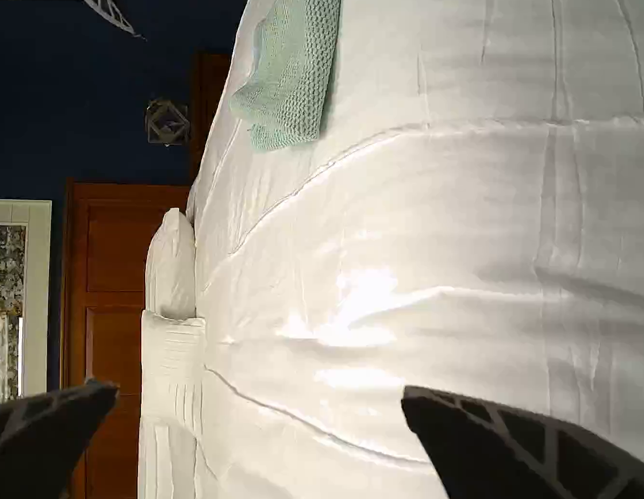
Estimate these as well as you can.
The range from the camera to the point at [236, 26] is six feet.
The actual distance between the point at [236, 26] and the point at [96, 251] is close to four feet.
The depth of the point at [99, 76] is seven feet.
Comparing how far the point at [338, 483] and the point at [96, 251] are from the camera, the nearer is the point at [338, 483].
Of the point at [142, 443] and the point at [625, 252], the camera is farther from the point at [142, 443].
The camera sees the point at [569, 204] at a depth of one foot.
